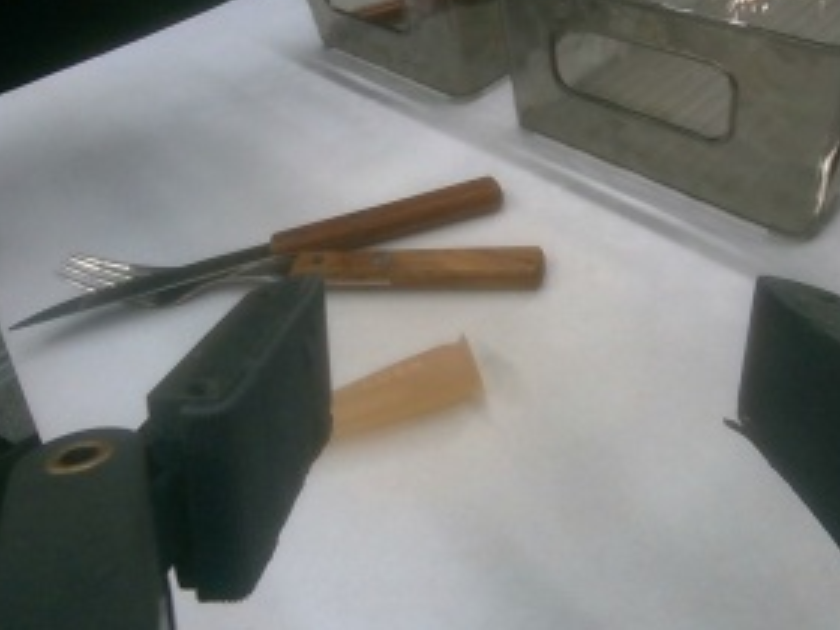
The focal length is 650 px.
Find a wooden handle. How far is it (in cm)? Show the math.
Pixel: (469, 199)
Edges: (278, 251), (498, 191)
Apparent size = sqrt((498 - 278)**2 + (251 - 191)**2) = 228 px
Actual size ~ 9.4 cm
Distance = focal length * actual size / apparent size = 650 * 9.4 / 228 = 26.8 cm
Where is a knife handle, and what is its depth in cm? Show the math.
Pixel: (457, 268)
Edges: (292, 268), (544, 268)
Apparent size = 544 - 292 = 252 px
Actual size ~ 9.8 cm
Distance = focal length * actual size / apparent size = 650 * 9.8 / 252 = 25.3 cm
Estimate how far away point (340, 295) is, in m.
0.26
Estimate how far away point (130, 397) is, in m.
0.24
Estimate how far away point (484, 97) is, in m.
0.35
